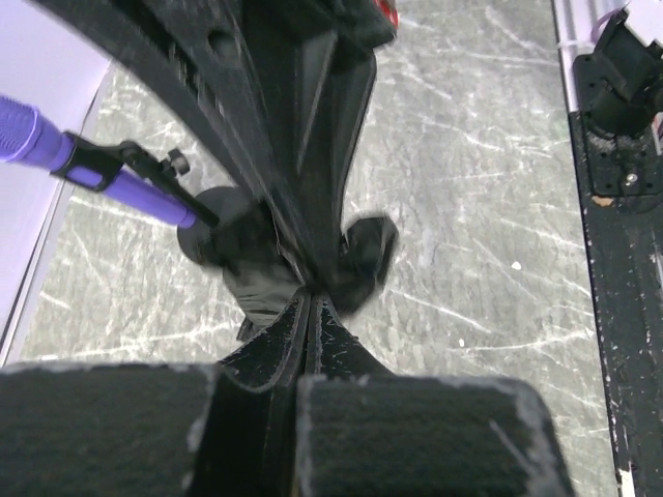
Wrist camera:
The camera is separated from the surface at column 101, row 78 by 72.0cm.
Of the two, the surface at column 197, row 69 and the surface at column 313, row 94, the farther is the surface at column 313, row 94.
The depth of the surface at column 610, row 41 is 38.6cm.
